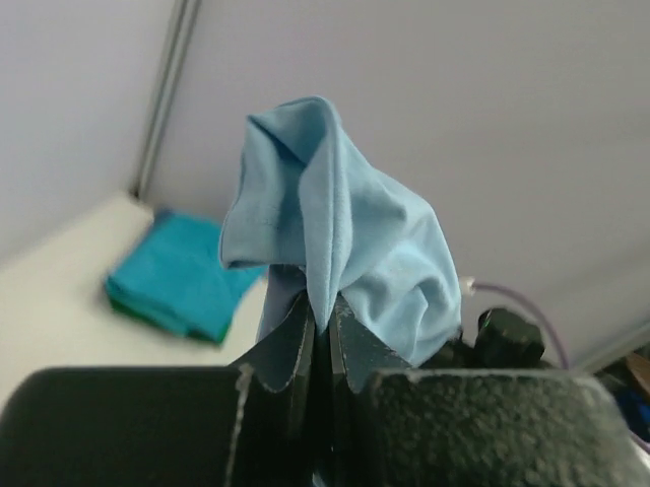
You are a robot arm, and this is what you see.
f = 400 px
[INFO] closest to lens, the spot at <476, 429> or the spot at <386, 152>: the spot at <476, 429>
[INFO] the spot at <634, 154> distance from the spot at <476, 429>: 83.8 cm
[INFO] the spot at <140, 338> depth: 65.4 cm
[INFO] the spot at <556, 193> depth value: 73.6 cm
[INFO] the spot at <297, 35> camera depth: 66.8 cm
